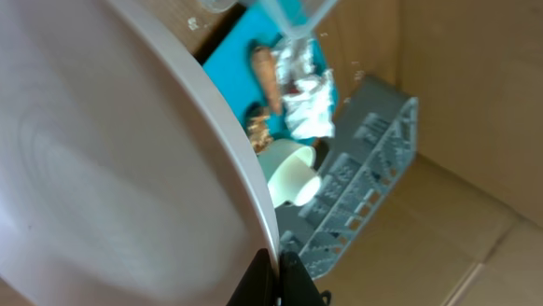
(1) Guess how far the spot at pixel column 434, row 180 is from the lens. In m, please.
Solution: 1.121
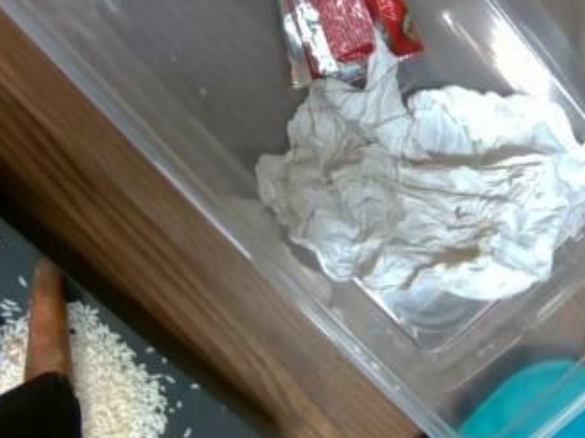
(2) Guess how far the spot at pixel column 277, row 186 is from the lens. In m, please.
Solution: 0.288
